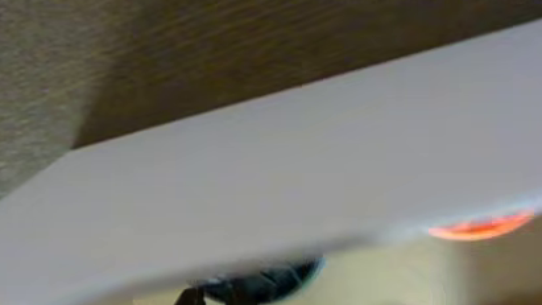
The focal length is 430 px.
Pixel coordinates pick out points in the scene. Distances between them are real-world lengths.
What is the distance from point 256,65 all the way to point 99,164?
0.198 feet

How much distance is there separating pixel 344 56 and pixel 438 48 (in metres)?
0.030

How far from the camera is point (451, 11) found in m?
0.142

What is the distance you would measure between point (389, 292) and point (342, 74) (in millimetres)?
86

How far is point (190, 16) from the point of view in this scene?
0.139 meters

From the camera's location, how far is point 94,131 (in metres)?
0.149

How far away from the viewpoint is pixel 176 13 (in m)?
0.138

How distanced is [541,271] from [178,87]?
5.84 inches

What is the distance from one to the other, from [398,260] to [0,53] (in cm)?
16.3

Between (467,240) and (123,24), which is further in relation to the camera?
(467,240)

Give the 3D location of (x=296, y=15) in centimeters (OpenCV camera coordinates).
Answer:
(0.8, -4.4, 14.0)

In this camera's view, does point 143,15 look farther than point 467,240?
No

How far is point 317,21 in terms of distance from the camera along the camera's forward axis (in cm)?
14.1

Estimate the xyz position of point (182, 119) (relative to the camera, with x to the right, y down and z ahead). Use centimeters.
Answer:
(-3.1, -1.2, 14.9)

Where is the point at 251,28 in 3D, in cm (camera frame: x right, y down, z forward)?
(-0.7, -4.0, 14.1)

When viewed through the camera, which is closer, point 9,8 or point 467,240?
point 9,8

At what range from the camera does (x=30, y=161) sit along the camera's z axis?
15.1cm

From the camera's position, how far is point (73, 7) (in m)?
0.136

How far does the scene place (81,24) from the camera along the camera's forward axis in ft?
0.452

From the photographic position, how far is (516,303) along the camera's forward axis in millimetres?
172
